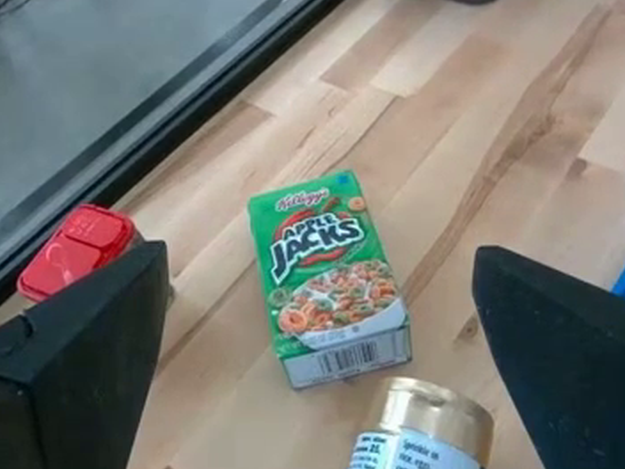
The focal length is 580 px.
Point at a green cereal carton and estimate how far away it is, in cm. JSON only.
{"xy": [325, 274], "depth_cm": 33.9}
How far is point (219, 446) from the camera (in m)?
0.328
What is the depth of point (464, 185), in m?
0.411
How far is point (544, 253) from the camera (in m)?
0.362
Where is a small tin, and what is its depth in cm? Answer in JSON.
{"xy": [418, 434], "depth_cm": 25.4}
